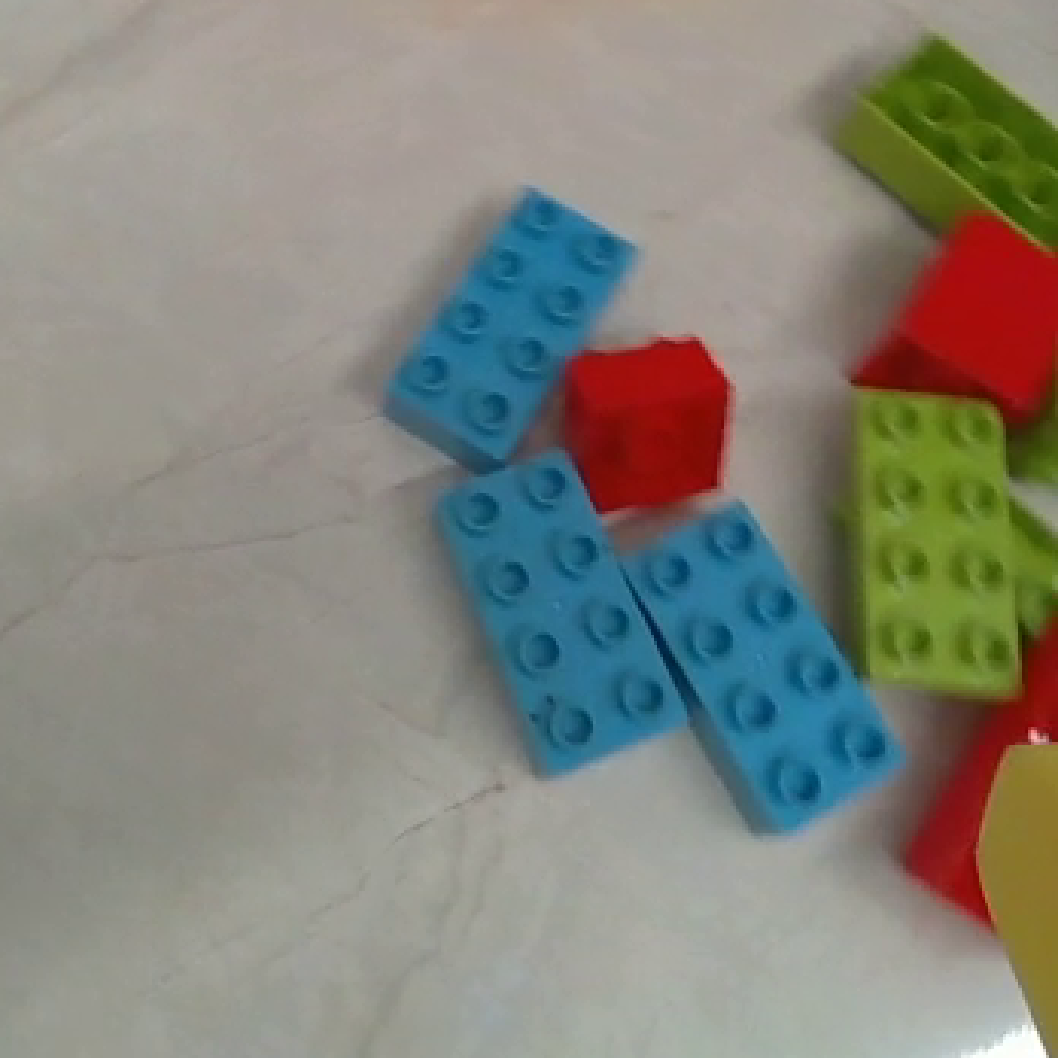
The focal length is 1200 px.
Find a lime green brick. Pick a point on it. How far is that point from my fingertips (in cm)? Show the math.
Where the fingertips would meet: at (388, 811), depth ≈ 9.3 cm
Lime green brick: at (931, 484), depth ≈ 25.7 cm
Forward = object depth − fingertip depth = 25.7 − 9.3 = 16.4 cm
Right of the fingertips ≈ 11.9 cm
Down from the fingertips ≈ -0.8 cm
Straight-line distance = √(forward² + right² + down²) = √(16.4² + 11.9² + (-0.8)²) = 20.3 cm
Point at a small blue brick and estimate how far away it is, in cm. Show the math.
Location: (573, 652)
Edges: (501, 472), (615, 750)
Span in pixels = √((615 − 501)² + (750 − 472)²) = 300 px
Actual span ≈ 6.2 cm
Depth = focal length × actual span ÷ span in pixels = 1200 × 6.2 ÷ 300 = 24.8 cm
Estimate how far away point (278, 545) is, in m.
0.276
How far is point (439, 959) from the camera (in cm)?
24.5
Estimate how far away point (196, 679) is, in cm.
26.4
